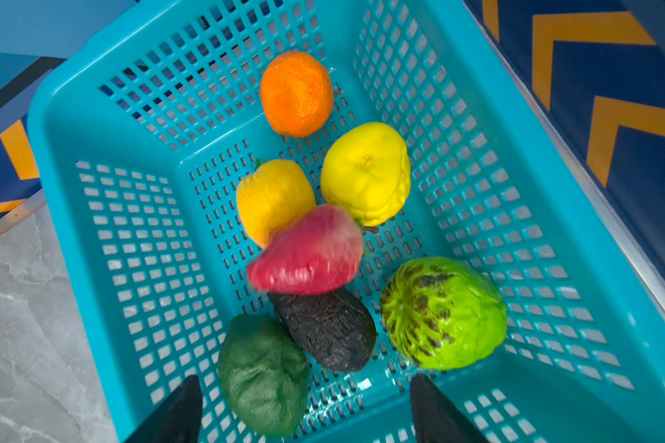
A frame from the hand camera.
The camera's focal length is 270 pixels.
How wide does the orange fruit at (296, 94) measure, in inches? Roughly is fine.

About 2 inches across.

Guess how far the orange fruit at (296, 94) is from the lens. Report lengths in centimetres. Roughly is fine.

Roughly 20 centimetres.

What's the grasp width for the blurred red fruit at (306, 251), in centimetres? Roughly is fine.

About 4 centimetres across.

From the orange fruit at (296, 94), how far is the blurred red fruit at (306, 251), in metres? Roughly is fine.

I'd say 0.12 metres.

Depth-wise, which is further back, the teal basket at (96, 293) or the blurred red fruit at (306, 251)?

The more distant is the teal basket.

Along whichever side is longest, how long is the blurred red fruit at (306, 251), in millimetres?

Somewhere around 67 millimetres.

